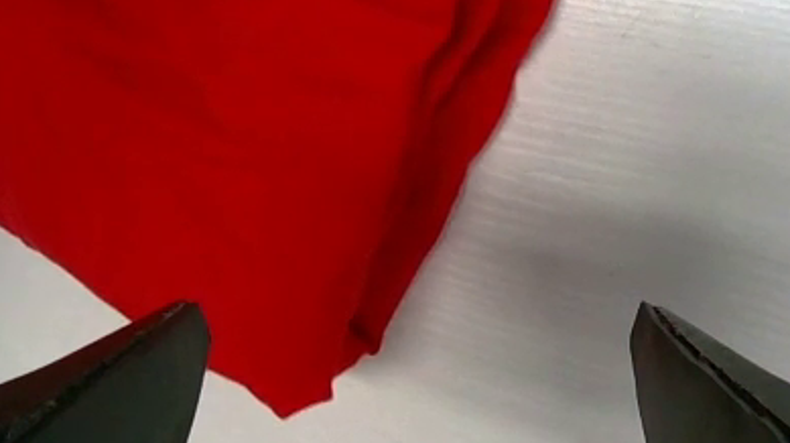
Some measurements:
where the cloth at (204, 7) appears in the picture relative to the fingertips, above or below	above
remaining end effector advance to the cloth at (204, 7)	5.7 in
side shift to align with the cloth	left by 3.1 in
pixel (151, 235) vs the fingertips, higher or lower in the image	higher
